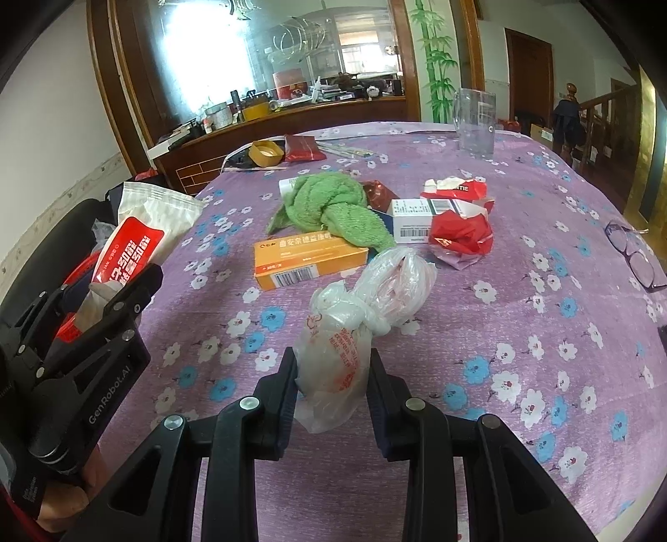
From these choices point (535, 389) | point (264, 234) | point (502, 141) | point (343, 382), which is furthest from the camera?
point (502, 141)

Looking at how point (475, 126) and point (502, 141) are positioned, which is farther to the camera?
point (502, 141)

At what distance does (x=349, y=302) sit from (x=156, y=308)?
0.257m

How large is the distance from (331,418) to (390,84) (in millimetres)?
984

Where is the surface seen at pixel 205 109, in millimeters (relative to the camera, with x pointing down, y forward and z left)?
(-764, 803, 527)

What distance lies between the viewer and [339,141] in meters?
0.578

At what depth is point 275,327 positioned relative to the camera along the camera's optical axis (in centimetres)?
20.9

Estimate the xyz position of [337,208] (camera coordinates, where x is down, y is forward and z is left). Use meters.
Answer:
(-0.071, 0.219, -0.007)

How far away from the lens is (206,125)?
0.835m

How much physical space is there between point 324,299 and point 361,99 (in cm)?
85.2

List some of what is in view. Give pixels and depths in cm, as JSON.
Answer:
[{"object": "knotted plastic bag", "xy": [354, 317], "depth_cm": 10.5}, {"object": "green cloth", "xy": [334, 209], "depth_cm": 22.0}, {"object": "white box", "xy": [417, 217], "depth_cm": 23.0}, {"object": "red wrapper", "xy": [459, 238], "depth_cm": 19.2}, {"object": "orange box", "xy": [309, 263], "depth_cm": 22.4}]

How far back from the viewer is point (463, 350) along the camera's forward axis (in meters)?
0.163

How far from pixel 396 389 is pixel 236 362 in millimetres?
145

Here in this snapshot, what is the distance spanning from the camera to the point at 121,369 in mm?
79

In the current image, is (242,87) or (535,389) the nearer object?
(535,389)

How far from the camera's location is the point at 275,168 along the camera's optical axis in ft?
1.612

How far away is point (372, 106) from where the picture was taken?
2.272 feet

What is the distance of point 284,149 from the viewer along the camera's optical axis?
0.518 m
